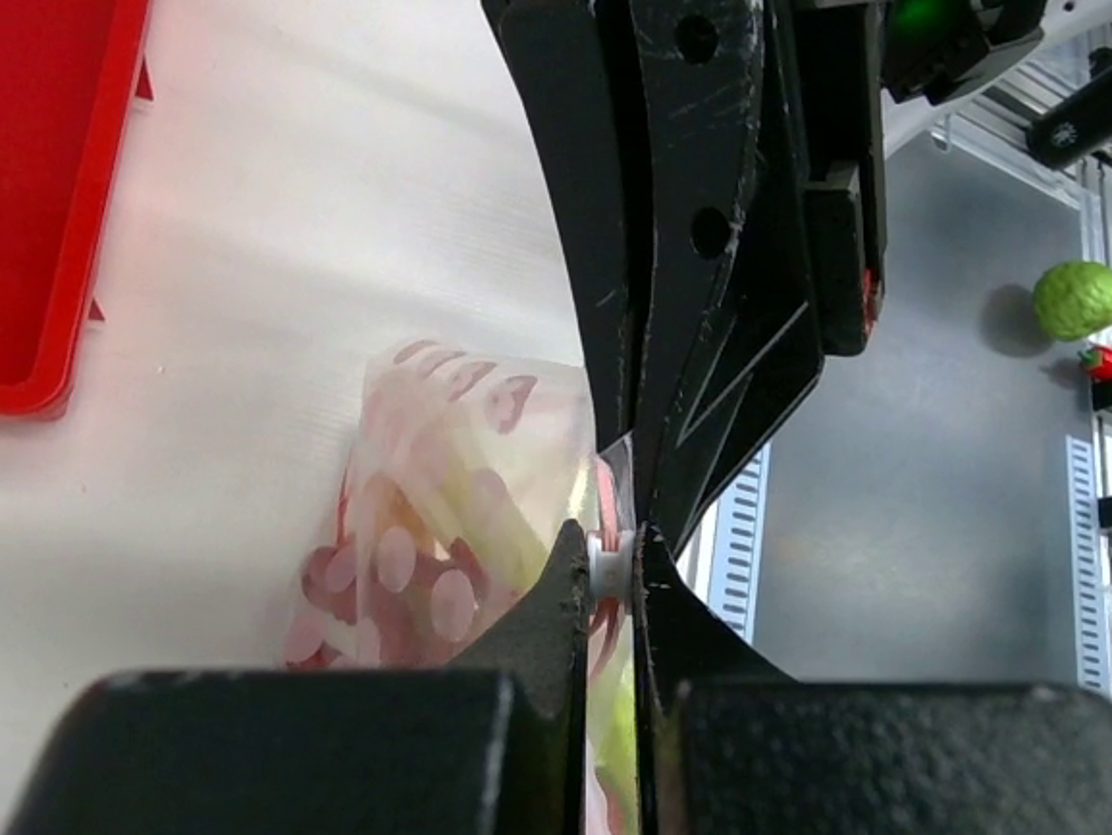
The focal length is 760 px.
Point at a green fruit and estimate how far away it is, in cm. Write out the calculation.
Position in the image: (1076, 297)
Opposite edges: (1064, 262), (1093, 331)
Apparent span = √((1093 - 1064)² + (331 - 262)²) = 75 px
True span ≈ 7.2 cm
Depth = focal length × true span / apparent span = 760 × 7.2 / 75 = 73.0 cm
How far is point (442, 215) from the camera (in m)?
0.516
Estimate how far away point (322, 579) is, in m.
0.415
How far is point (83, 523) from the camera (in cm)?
38.9
